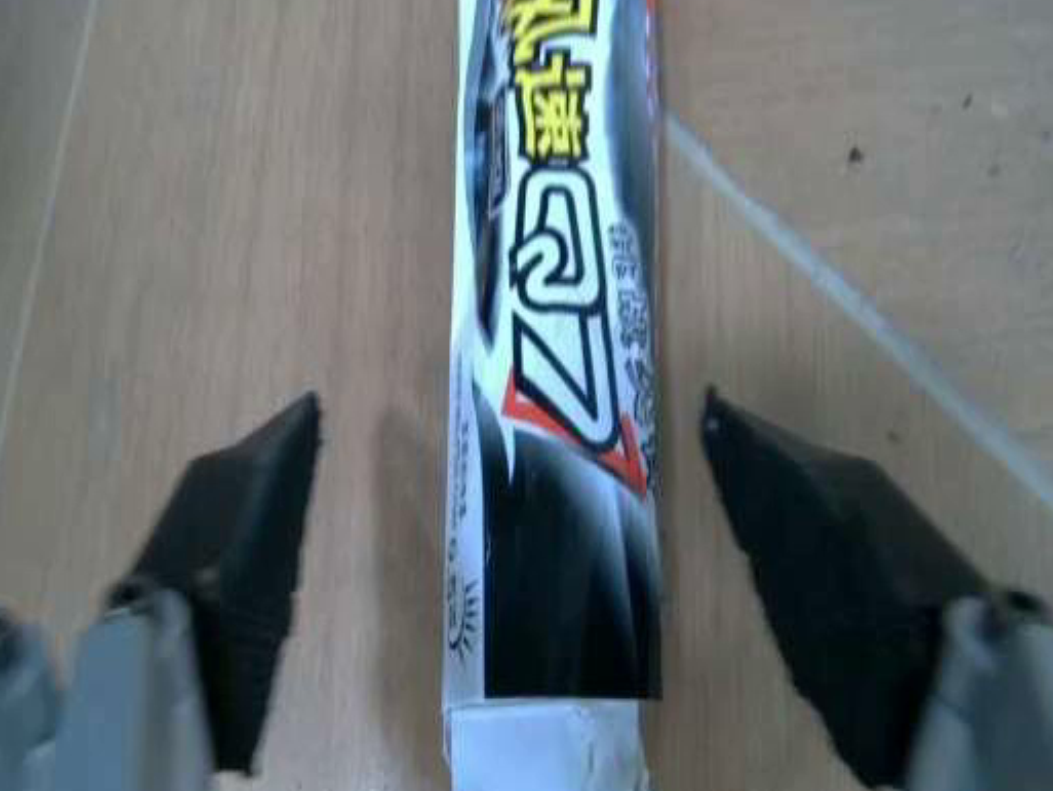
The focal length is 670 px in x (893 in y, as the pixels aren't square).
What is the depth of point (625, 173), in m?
0.13
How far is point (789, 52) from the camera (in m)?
0.15
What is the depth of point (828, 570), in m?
0.09
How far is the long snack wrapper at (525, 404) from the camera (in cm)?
12.5
